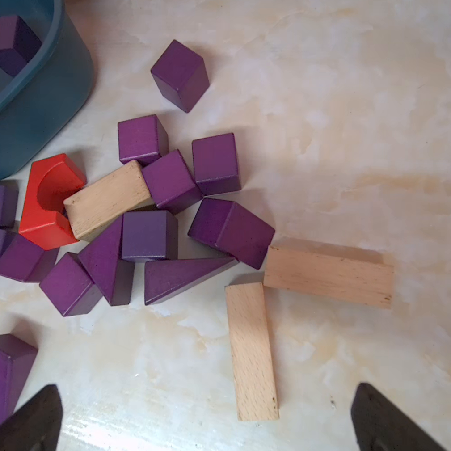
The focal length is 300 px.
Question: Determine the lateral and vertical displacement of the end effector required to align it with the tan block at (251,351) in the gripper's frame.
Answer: You'd move 2.9 cm to the right and 5.6 cm down.

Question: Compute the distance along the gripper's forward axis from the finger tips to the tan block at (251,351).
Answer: 7.3 cm ahead.

